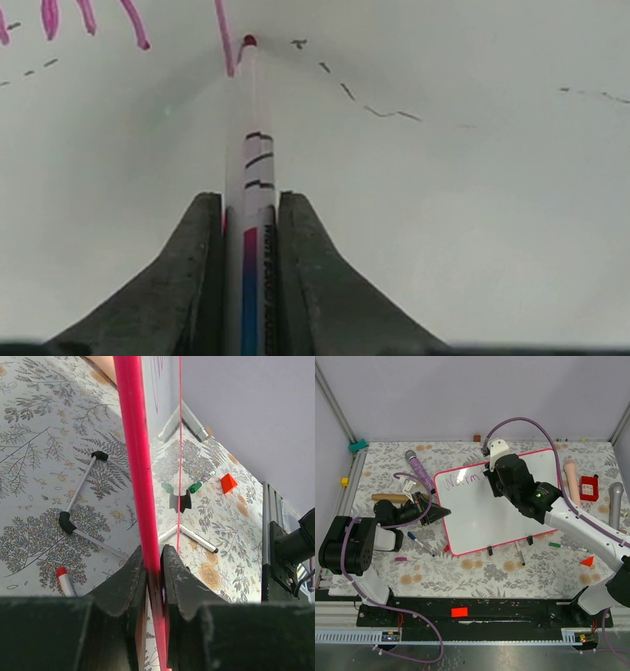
depth of the marker at (248,129): 16 cm
straight-line distance the marker at (248,129) to the whiteboard at (554,145): 9 cm
farther of the spot at pixel (11,212) and the spot at pixel (68,32): The spot at pixel (11,212)
the whiteboard at (554,145) distance from lens: 21 cm
